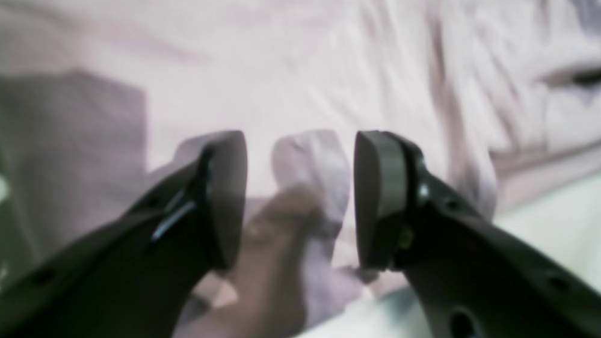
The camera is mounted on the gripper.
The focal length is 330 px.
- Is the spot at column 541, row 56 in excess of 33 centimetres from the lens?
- No.
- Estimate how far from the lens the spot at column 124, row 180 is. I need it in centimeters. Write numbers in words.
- Thirteen centimetres.
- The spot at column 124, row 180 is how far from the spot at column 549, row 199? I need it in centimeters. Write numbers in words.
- Twenty-five centimetres.
